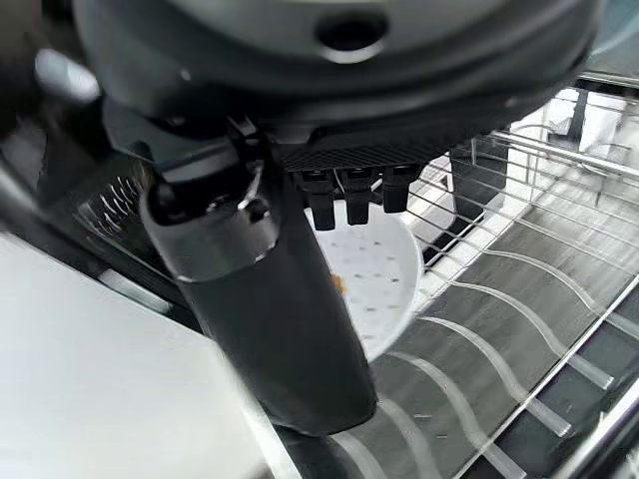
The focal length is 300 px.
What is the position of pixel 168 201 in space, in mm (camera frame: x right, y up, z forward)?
(-29, 9, 58)

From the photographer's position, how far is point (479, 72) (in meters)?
0.04

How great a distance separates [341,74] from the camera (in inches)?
1.70

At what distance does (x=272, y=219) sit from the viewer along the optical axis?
0.191 ft

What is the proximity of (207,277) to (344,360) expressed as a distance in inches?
1.75

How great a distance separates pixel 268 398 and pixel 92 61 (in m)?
0.08

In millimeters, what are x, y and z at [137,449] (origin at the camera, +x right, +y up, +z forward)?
(-238, -263, 394)

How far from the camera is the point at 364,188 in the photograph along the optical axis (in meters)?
0.14

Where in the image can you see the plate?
(383,283)

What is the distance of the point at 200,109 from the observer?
49 mm

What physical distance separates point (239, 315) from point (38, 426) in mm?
397

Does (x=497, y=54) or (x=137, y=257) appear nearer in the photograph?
(x=497, y=54)

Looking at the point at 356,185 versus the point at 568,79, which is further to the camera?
the point at 356,185

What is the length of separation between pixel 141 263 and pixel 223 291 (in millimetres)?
254

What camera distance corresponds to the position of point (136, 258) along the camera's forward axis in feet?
0.89

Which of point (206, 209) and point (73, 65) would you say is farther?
point (73, 65)

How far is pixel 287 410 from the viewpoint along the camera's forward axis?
0.09 metres

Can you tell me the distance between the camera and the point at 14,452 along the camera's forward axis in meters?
0.30
